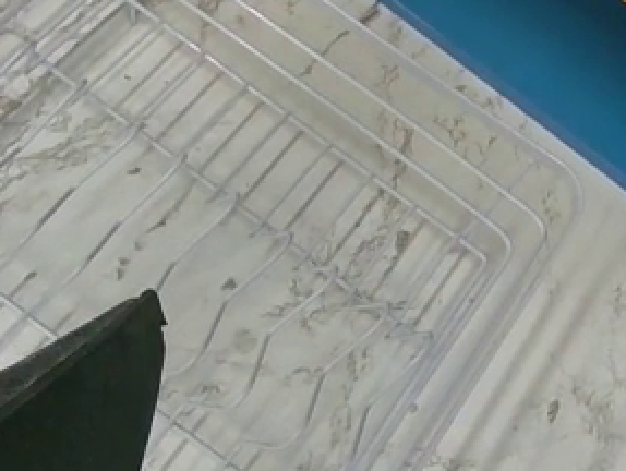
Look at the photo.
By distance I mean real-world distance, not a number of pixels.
Q: distance between pixel column 46, row 73 and pixel column 428, row 112? No need to be exact. 9 in
Work out how far pixel column 411, row 114 is from the camera's viewpoint. No need to be exact. 21 in
Please verify whether the lens is less than 14 in from pixel column 306, row 417. No
So how far away from us is pixel column 428, row 112 in this picture? No need to be exact. 21 in
Range to pixel column 46, row 73? No need to be exact. 20 in
Under 40 in from the camera, pixel column 147, row 125? Yes
Camera-to-pixel column 275, row 389 range? No need to be exact. 18 in
